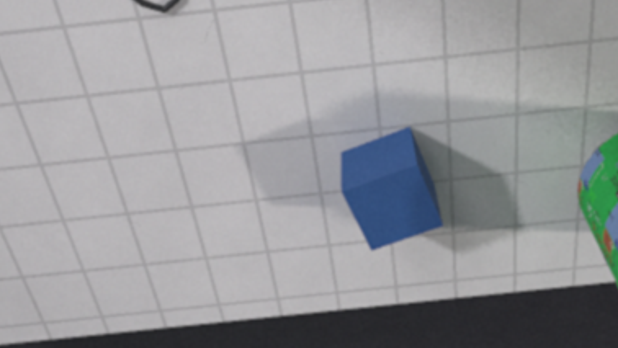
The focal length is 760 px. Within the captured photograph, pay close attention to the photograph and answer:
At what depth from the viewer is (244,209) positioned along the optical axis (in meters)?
0.414

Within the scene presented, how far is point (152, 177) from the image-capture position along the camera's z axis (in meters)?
0.405

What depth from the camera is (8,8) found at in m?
0.360

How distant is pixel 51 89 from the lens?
38.0 centimetres

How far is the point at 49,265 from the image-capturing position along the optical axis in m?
0.437

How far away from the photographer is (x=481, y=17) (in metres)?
0.354

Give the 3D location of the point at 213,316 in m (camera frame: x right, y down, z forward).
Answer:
(-0.057, 0.085, 0.454)

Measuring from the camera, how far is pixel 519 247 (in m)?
0.423

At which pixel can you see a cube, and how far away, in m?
(389, 188), 0.359 m

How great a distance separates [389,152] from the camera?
1.219 ft
